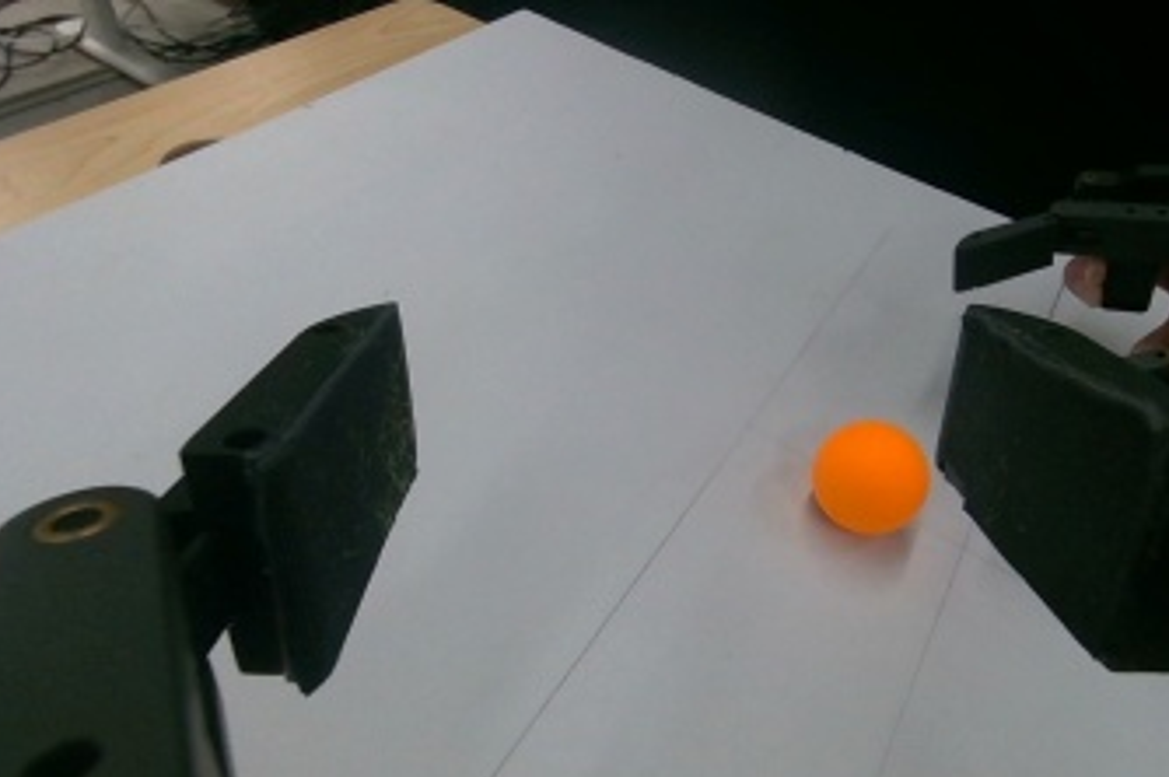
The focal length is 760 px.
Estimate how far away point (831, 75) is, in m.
0.906
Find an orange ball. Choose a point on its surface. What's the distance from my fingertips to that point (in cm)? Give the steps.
Where the fingertips would meet: at (662, 387), depth ≈ 10.8 cm
Orange ball: at (869, 474), depth ≈ 25.5 cm
Ahead = object depth - fingertip depth = 25.5 - 10.8 = 14.7 cm
Right of the fingertips ≈ 7.6 cm
Down from the fingertips ≈ 2.3 cm
Distance = sqrt(ahead^2 + right^2 + down^2) = sqrt(14.7^2 + 7.6^2 + 2.3^2) = 16.7 cm
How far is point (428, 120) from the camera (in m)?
0.422
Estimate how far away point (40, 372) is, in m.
0.268
